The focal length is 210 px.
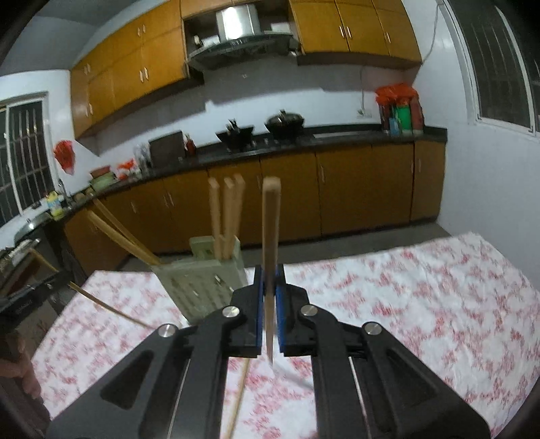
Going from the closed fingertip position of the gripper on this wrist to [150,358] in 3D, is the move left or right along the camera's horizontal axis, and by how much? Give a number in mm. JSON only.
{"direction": "left", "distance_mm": 43}

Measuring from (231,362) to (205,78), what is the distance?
7.059 feet

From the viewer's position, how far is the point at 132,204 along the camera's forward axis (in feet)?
5.118

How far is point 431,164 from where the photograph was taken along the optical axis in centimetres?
126.5

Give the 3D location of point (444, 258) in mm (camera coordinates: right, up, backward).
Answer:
(417, -91, -354)

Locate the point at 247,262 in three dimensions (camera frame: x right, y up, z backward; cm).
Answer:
(-15.8, -31.8, -153.9)

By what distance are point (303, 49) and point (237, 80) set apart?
707mm

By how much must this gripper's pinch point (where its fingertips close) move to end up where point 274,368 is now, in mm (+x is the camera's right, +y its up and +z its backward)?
(8, -176, -113)

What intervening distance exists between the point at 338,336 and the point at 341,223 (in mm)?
1576

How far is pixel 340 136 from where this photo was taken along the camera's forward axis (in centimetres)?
145.9

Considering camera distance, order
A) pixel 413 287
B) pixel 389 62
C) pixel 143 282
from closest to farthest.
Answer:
1. pixel 413 287
2. pixel 143 282
3. pixel 389 62

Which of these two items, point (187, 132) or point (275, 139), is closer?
point (275, 139)

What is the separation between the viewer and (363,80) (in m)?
1.519

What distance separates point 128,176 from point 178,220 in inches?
36.70

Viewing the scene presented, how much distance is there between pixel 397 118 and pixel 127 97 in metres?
2.492

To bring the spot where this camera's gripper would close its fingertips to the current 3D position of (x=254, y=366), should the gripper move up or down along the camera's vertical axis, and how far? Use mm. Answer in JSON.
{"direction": "down", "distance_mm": 178}

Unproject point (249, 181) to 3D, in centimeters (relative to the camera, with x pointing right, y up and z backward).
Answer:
(-13.4, 27.5, -143.9)

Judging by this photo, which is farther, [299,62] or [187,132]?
[187,132]

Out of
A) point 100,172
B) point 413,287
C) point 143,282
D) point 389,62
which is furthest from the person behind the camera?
point 100,172

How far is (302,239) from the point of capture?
1.631 metres

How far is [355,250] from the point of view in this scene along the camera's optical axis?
1431 mm

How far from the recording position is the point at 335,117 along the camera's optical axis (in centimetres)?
171.1

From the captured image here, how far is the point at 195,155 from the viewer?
6.146ft

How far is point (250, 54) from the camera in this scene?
135.7cm

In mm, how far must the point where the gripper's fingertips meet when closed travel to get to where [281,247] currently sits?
1539

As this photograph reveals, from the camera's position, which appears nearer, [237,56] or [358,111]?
[237,56]

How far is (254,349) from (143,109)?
2.485m
